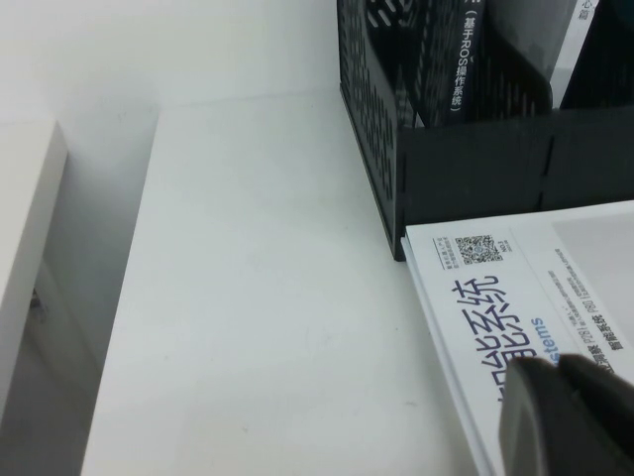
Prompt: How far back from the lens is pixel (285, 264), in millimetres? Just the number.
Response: 393

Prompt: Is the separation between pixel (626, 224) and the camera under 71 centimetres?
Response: Yes.

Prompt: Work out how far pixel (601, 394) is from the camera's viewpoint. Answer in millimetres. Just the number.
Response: 93

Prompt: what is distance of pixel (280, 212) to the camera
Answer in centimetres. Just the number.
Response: 43.9

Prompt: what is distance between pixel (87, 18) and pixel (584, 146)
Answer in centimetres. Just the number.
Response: 41.6

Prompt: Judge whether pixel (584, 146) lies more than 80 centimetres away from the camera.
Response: No.

